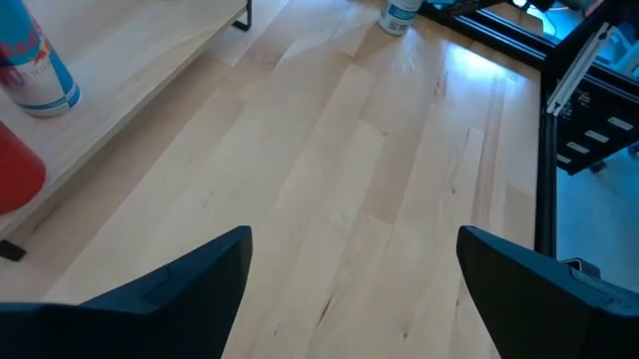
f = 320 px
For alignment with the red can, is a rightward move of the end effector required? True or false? False.
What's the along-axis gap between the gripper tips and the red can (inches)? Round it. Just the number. 6
